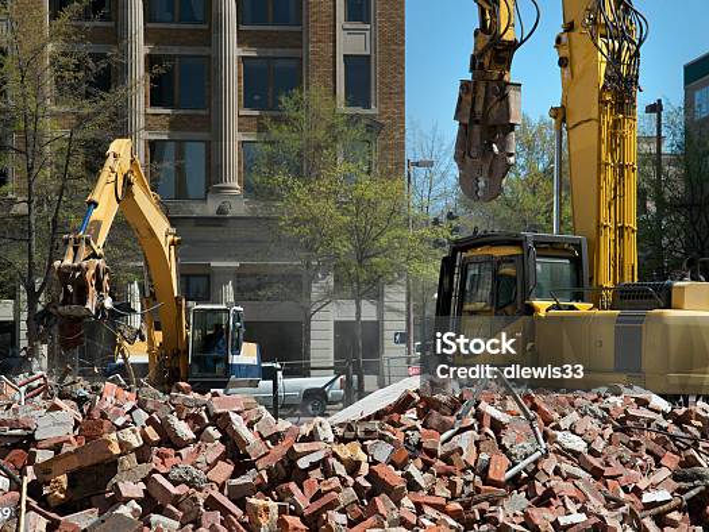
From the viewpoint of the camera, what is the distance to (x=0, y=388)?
40.2 feet

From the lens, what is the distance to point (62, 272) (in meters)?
14.0

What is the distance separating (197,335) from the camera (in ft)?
75.7

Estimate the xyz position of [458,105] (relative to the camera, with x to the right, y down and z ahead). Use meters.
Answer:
(1.39, -2.14, 15.93)

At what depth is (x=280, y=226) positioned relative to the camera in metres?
37.9

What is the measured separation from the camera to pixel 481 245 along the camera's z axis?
14.9 meters

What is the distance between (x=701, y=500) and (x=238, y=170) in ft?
114

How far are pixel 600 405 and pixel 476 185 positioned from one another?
5100mm

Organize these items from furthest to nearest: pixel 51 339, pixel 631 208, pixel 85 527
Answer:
pixel 51 339 > pixel 631 208 > pixel 85 527

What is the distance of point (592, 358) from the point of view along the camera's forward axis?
13.2 meters

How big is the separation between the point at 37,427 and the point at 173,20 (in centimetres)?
3629

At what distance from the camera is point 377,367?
2690 centimetres

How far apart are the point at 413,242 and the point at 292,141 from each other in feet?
20.2

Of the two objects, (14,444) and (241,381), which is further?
(241,381)

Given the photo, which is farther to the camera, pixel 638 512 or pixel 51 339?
pixel 51 339

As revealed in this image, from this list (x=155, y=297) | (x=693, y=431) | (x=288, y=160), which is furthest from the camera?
(x=288, y=160)

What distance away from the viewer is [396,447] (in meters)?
9.45

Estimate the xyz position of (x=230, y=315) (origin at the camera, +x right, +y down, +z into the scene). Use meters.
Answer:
(-2.43, 0.96, 23.31)

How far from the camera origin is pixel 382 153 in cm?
4126

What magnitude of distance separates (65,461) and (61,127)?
30.3 meters

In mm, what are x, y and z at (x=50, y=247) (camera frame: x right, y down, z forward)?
(-8238, -494, 32284)

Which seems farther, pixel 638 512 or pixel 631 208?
pixel 631 208

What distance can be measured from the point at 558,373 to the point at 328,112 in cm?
2632
